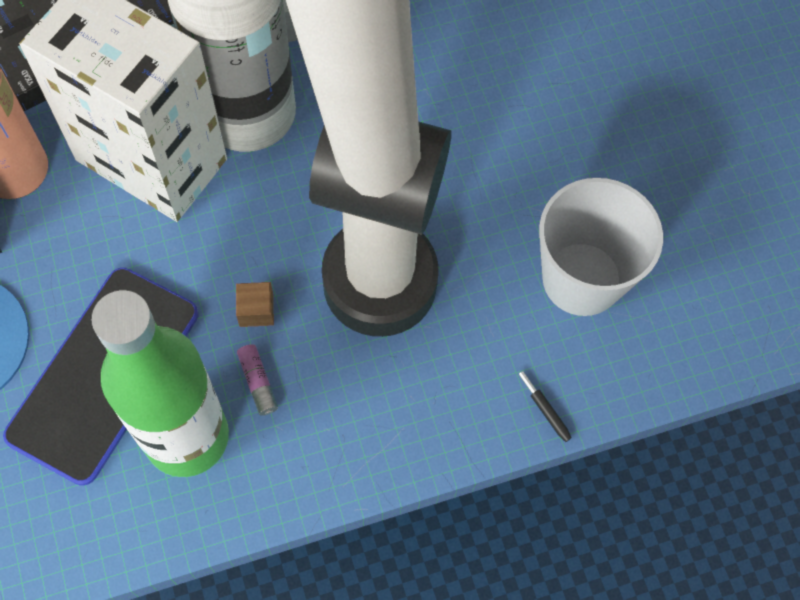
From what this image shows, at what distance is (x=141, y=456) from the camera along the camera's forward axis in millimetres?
831

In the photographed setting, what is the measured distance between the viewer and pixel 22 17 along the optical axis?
0.94 meters

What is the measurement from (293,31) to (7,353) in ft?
1.09

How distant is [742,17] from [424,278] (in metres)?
0.36

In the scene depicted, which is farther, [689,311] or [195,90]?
[689,311]

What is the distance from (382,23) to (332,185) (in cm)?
23.4

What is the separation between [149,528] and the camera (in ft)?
2.67

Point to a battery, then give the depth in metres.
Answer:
(257, 379), 0.838 metres

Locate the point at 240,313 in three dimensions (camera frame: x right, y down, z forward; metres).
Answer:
(-0.113, 0.010, 0.845)

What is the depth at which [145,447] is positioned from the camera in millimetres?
766

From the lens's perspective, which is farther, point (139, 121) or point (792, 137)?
point (792, 137)

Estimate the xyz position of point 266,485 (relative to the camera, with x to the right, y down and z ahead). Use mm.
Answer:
(-92, 128, 825)

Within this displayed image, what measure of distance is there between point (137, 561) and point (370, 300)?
23.8 centimetres

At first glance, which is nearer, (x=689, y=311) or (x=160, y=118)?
(x=160, y=118)

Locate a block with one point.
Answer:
(254,304)

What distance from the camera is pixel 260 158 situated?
0.92 m

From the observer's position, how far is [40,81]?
2.653ft

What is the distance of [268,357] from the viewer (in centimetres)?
86.0

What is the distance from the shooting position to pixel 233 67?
0.81 meters
